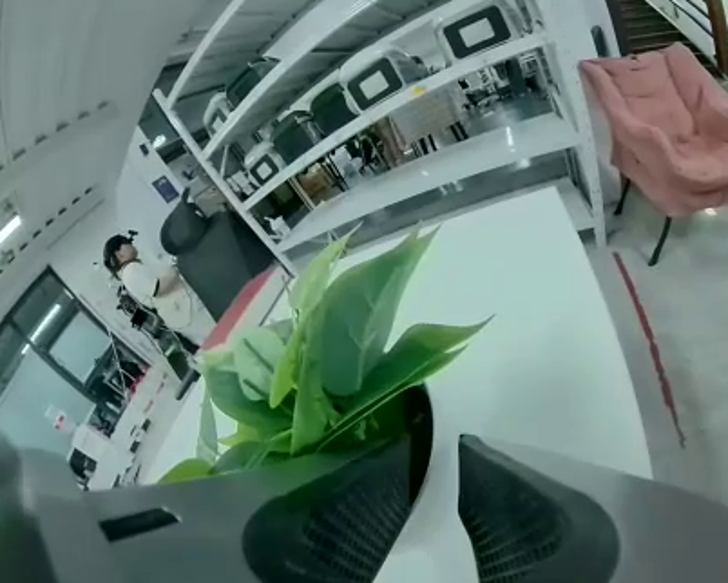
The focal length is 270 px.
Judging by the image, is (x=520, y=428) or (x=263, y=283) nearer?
(x=520, y=428)

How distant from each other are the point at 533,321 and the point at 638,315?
3.366ft

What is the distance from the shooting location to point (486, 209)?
413 millimetres

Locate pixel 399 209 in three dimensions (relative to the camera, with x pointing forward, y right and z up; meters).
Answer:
(2.469, 0.308, 0.768)

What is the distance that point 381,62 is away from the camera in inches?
37.65

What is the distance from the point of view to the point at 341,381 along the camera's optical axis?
0.116m

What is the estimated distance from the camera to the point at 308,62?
3.953 ft

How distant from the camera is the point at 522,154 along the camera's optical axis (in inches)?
39.14

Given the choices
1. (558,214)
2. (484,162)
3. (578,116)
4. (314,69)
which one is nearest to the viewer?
(558,214)

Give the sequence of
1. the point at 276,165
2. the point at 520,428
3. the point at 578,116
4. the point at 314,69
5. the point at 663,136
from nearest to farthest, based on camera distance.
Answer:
the point at 520,428 → the point at 663,136 → the point at 578,116 → the point at 314,69 → the point at 276,165

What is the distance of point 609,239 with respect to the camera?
1.038 m

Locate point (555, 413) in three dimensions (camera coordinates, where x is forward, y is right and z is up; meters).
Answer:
(0.150, 0.131, -0.088)

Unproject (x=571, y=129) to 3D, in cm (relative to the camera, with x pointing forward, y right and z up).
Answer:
(91.2, 90.3, 77.9)

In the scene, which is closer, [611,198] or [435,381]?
[435,381]

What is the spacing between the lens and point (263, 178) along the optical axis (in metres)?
1.818

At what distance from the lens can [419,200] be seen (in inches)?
92.86

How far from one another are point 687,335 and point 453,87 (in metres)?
2.807

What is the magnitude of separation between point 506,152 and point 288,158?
125.9cm

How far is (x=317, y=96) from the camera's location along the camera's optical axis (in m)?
1.393

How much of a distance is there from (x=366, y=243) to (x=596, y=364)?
2376 millimetres

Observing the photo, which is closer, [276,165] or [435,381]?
[435,381]

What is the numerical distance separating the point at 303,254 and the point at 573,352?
276.4 cm

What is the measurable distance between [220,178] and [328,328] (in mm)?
2043
